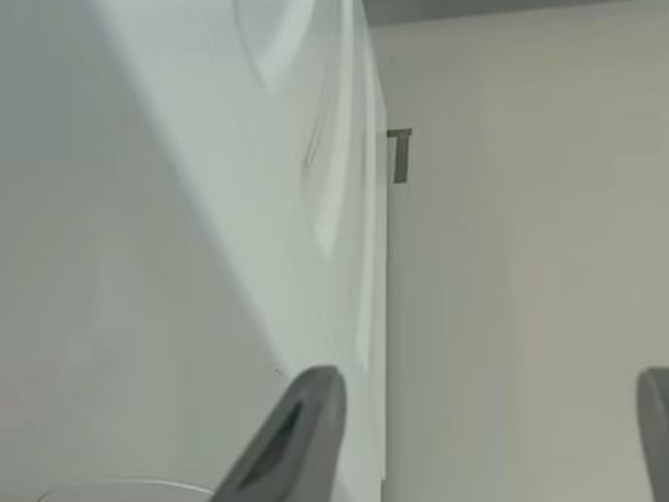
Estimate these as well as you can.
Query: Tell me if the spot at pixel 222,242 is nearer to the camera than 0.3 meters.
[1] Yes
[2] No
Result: 1
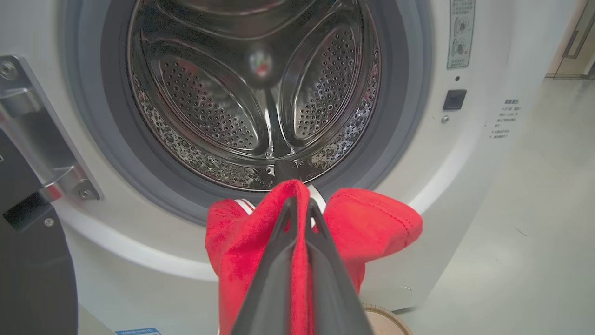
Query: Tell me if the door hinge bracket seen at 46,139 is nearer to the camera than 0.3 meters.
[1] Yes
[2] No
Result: 1
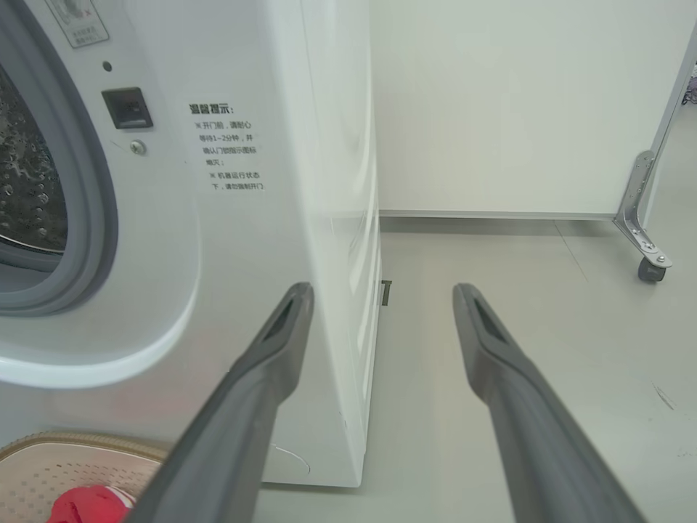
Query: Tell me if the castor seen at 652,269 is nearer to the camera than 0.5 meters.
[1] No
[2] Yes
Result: 1
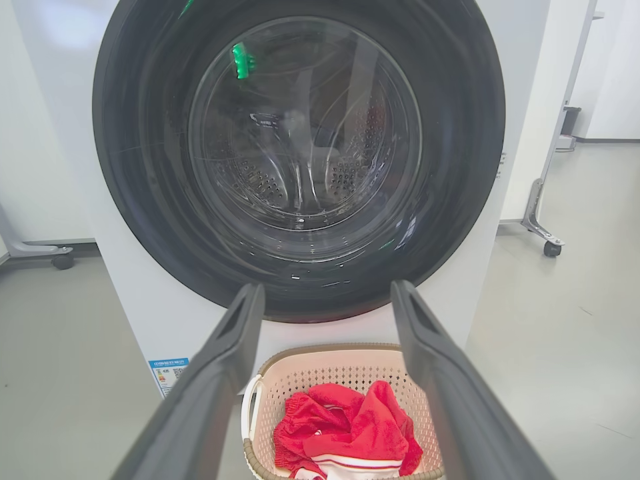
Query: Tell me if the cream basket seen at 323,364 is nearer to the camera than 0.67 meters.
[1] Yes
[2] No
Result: 1
